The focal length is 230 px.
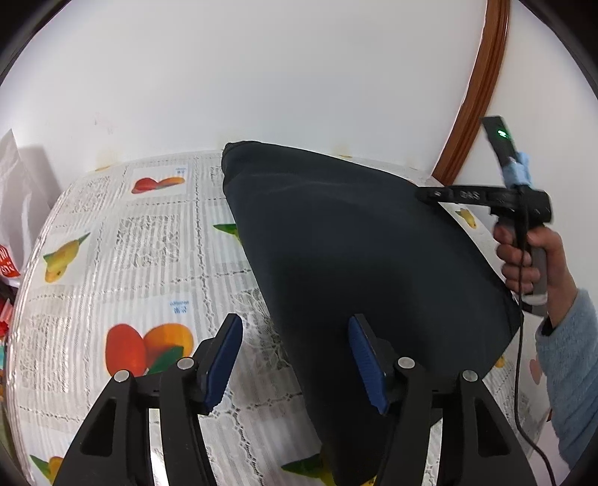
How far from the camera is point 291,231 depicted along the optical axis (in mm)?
179

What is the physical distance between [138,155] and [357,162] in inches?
17.77

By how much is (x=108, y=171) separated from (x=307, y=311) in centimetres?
40.7

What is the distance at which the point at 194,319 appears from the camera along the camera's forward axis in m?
0.17

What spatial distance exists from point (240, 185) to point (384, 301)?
18.3cm

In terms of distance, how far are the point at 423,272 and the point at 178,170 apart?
36.0 cm

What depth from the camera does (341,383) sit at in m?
0.11

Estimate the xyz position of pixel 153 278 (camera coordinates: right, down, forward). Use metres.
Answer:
(-0.136, 0.020, 0.187)

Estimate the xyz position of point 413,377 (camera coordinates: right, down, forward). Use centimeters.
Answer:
(4.1, 4.2, 6.4)

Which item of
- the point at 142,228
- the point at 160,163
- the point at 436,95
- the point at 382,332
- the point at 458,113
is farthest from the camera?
the point at 458,113

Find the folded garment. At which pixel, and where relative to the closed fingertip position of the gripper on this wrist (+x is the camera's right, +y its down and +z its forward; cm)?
(355, 261), offset (4.4, -3.2, 3.4)

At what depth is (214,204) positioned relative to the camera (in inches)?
10.80

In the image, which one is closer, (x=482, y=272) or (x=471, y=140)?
(x=482, y=272)

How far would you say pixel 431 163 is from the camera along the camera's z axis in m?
0.59

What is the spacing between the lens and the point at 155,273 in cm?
19.1

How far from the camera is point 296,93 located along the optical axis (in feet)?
1.08

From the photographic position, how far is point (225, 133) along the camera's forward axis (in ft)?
1.15

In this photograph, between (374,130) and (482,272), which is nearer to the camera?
(482,272)

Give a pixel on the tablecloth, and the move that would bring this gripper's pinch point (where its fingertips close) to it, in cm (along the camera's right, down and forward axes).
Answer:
[123, 261], offset (-17.8, -3.1, 5.7)
